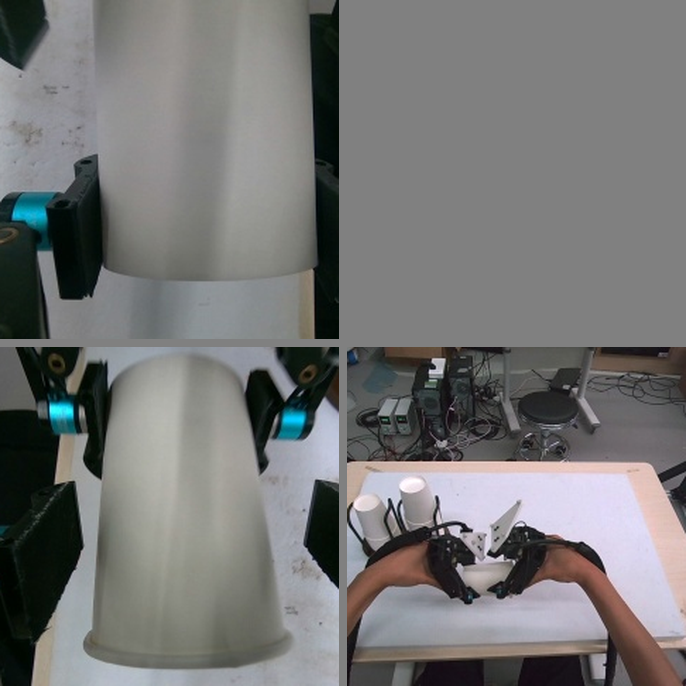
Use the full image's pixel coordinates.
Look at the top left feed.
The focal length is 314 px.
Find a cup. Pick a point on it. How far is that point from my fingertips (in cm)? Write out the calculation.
Where the fingertips would meet: at (198, 193), depth ≈ 11.4 cm
Cup: at (205, 143), depth ≈ 5.9 cm
Ahead = object depth − fingertip depth = 5.9 − 11.4 = -5.5 cm
Right of the fingertips ≈ -0.3 cm
Down from the fingertips ≈ -1.3 cm
Straight-line distance = √(ahead² + right² + down²) = √((-5.5)² + (-0.3)² + (-1.3)²) = 5.7 cm
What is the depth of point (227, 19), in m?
0.060
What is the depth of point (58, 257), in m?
0.064
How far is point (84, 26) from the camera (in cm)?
20.3
